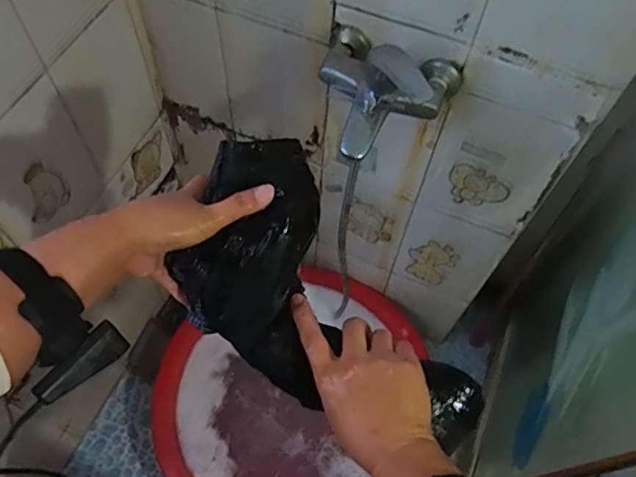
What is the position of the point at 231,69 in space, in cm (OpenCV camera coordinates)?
(-15.7, -30.8, 101.0)

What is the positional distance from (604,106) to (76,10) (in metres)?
0.772

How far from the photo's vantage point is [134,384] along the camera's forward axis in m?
1.505

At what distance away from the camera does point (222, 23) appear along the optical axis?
3.010 feet

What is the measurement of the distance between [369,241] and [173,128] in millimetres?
516

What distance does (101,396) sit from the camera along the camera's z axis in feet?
4.627

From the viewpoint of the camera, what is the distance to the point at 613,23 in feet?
2.128

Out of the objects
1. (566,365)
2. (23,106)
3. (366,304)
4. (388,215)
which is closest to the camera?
(23,106)

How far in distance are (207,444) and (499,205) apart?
34.64 inches

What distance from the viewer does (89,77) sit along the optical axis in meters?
0.925

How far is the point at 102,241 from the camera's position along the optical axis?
417 millimetres

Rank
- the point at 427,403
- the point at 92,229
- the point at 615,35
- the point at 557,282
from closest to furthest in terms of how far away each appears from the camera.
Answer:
the point at 92,229, the point at 427,403, the point at 615,35, the point at 557,282

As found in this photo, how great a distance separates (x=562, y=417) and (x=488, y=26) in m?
0.656

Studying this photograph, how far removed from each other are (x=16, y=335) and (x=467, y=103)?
693mm

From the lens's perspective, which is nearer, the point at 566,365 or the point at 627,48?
the point at 627,48

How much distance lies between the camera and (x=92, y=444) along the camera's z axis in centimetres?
142.9

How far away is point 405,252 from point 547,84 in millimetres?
580

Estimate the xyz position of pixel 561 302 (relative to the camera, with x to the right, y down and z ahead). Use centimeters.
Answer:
(53.7, 14.2, 122.2)

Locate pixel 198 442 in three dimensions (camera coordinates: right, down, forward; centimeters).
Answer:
(-28.8, 49.2, 133.9)

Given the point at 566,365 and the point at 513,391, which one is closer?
the point at 566,365

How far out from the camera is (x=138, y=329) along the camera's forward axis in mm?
1492

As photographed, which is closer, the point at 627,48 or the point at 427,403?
the point at 427,403

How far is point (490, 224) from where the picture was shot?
104.5 centimetres
